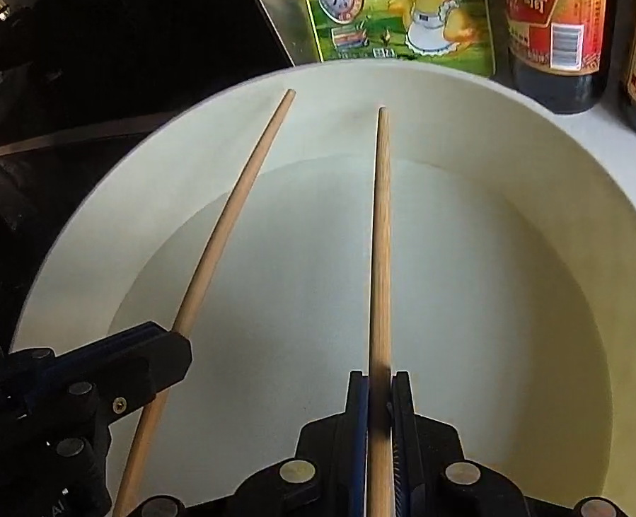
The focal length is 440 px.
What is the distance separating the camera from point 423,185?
0.205 metres

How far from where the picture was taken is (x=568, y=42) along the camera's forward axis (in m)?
0.179

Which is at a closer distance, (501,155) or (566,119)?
(501,155)

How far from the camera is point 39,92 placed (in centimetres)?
41.1

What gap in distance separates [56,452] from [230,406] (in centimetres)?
11.3

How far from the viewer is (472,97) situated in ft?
0.521

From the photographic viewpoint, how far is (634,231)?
0.107 meters

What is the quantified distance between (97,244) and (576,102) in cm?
29.2

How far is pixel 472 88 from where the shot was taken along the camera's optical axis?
6.09 inches

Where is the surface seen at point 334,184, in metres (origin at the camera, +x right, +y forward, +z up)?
(0.008, 0.225, 0.039)

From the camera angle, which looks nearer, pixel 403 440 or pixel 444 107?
pixel 403 440

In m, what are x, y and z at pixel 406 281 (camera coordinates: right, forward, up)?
(0.038, 0.186, -0.010)

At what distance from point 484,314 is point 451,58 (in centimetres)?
18.0

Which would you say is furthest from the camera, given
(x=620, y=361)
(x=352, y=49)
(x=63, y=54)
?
(x=63, y=54)

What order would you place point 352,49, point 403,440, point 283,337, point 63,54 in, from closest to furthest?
point 403,440 < point 283,337 < point 352,49 < point 63,54

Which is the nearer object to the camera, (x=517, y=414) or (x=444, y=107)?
(x=517, y=414)

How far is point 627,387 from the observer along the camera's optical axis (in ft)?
0.385

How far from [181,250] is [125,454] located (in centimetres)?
11.9

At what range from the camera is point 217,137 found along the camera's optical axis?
0.743ft

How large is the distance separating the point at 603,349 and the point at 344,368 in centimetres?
10.6

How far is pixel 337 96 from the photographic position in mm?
200

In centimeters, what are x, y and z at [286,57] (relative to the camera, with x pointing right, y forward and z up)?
(-2.4, 27.1, 13.4)

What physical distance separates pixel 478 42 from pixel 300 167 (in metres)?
0.142
